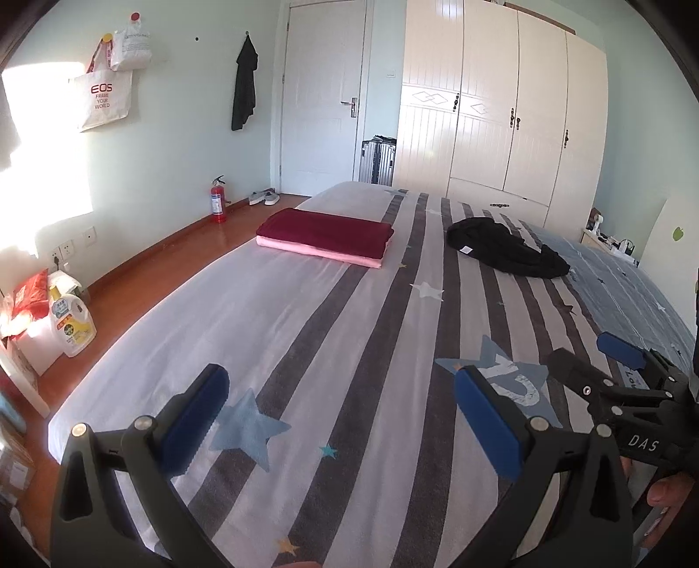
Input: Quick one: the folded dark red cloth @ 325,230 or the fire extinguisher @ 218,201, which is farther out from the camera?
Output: The fire extinguisher.
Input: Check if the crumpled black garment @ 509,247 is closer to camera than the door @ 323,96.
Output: Yes.
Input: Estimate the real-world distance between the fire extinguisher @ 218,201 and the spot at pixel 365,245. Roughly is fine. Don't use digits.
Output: Six feet.
